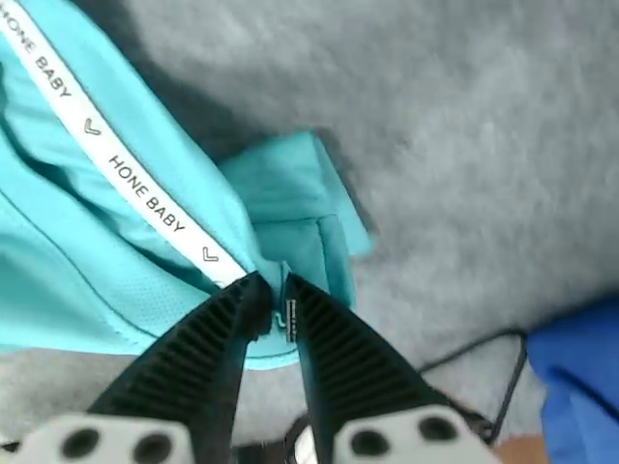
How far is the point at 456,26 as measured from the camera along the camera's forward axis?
0.13 m

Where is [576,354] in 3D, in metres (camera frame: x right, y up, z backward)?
(0.126, -0.059, -0.204)

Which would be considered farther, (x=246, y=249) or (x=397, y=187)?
(x=397, y=187)

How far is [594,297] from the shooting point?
217mm

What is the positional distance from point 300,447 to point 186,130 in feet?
0.80

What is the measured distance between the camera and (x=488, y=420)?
29.5cm

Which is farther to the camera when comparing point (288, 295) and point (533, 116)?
point (533, 116)

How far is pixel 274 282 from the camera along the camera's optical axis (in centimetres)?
13.0

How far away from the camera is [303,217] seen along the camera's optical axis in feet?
0.50

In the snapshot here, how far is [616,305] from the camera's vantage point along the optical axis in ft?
0.66

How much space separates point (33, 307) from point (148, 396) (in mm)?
112

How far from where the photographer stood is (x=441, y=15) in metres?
0.13

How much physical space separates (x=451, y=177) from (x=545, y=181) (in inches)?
1.45

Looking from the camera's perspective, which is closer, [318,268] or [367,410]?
[367,410]

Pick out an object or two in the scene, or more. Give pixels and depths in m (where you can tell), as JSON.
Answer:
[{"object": "teal shirt", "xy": [107, 262], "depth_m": 0.158}, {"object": "printed white collar band", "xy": [146, 198]}]

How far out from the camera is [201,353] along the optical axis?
0.10 metres

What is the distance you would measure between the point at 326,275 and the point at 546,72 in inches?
3.80

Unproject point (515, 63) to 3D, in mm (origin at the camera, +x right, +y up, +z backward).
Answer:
(66, 51, -138)
